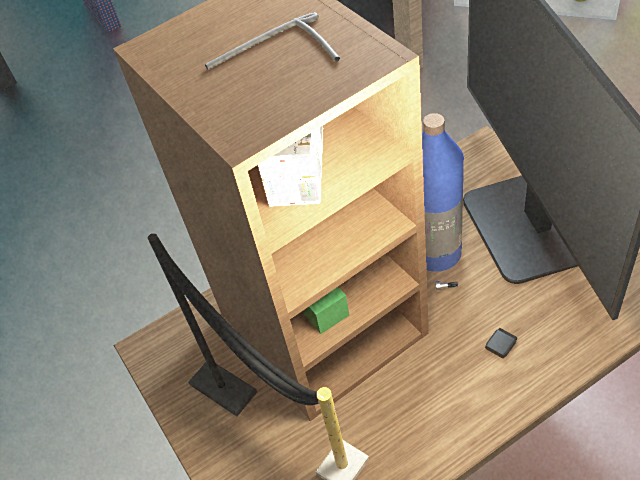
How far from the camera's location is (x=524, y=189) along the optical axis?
1422 mm

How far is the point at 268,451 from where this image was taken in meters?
1.178

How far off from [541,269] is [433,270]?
0.179m

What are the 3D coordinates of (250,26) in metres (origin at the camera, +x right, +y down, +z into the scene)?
(-0.081, -0.248, 0.909)

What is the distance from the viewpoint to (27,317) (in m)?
2.264

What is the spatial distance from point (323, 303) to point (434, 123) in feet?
1.000

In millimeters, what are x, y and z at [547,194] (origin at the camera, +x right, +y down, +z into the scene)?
(358, -72, 1232)

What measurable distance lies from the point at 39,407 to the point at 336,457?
124.4 cm

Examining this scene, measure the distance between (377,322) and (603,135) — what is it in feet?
1.559

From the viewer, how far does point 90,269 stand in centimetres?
234.8

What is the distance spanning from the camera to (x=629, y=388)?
189.5cm

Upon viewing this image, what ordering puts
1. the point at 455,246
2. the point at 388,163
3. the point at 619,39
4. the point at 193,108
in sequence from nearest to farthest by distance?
the point at 193,108, the point at 388,163, the point at 455,246, the point at 619,39

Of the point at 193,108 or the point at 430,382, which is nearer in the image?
the point at 193,108

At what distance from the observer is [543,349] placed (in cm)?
122.7

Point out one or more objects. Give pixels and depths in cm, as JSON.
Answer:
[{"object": "plug", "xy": [501, 343], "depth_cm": 122.8}, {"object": "bottle", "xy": [442, 195], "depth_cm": 119.4}]

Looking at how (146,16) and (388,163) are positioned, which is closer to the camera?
(388,163)

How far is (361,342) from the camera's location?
1260mm

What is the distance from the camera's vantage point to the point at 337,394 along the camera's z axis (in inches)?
47.53
